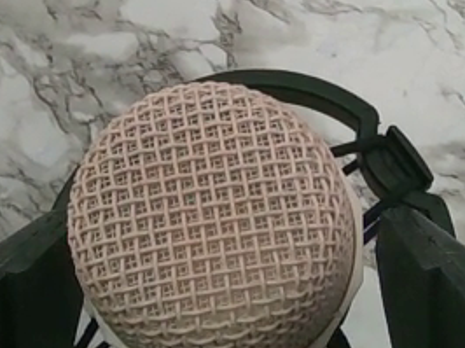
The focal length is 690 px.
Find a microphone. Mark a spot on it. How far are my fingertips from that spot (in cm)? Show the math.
Where the fingertips would meet: at (231, 227), depth ~ 14.9 cm
Microphone: at (217, 228), depth ~ 11.3 cm
Ahead = object depth - fingertip depth = 11.3 - 14.9 = -3.6 cm
Right of the fingertips ~ -0.1 cm
Down from the fingertips ~ -0.5 cm
Distance = sqrt(ahead**2 + right**2 + down**2) = sqrt((-3.6)**2 + (-0.1)**2 + (-0.5)**2) = 3.6 cm
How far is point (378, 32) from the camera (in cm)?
38.6
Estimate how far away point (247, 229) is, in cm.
11.3
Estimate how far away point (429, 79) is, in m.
0.376
